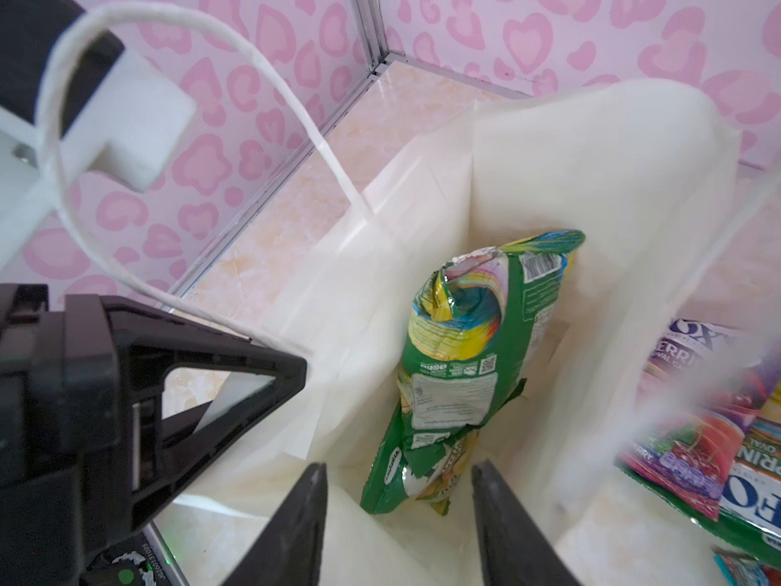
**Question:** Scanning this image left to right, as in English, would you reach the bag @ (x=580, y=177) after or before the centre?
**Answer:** After.

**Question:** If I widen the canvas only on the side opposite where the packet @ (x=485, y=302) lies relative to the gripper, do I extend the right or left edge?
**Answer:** Left.

